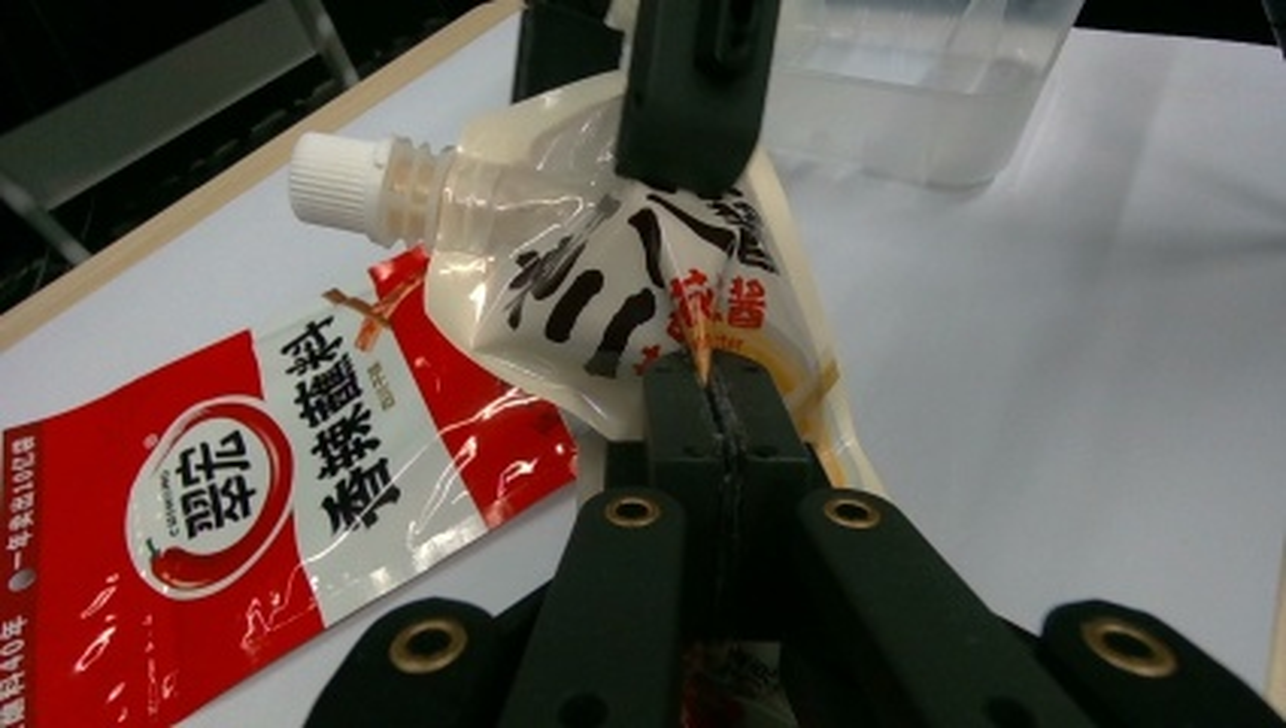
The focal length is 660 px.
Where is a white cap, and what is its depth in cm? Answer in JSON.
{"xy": [338, 165], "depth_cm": 11.7}
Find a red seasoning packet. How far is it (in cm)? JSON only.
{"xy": [228, 502], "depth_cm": 24.5}
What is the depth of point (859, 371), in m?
0.246
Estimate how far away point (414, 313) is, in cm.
27.5
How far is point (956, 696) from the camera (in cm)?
4.7
